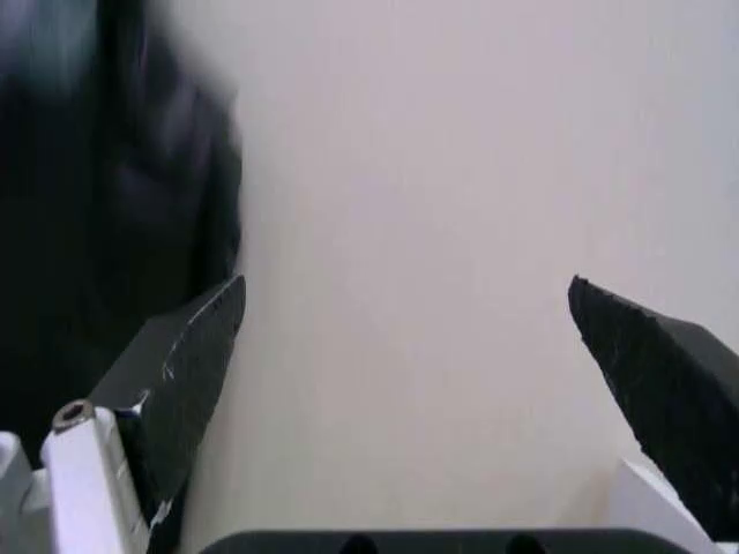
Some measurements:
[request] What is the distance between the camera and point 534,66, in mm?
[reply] About 330 mm.
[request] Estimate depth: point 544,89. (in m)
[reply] That's 0.331 m.
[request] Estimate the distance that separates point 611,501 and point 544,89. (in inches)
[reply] Around 11.6 in, point to point.
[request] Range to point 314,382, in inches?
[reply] Approximately 13.5 in.
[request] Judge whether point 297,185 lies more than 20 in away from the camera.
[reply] No.
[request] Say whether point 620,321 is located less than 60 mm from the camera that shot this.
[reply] No.
